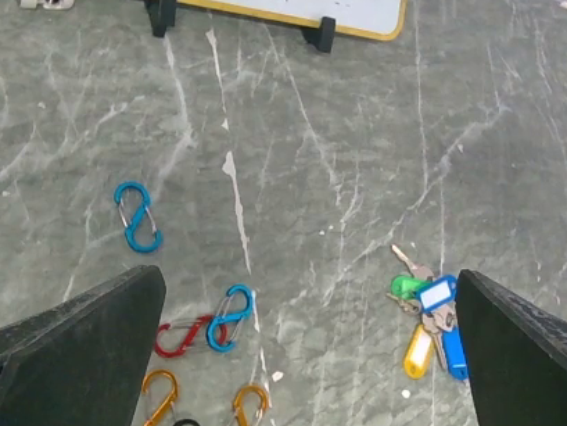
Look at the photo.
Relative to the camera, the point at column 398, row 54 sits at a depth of 57.0 cm.
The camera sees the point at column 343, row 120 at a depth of 50.2 cm.
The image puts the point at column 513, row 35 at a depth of 68.5 cm.
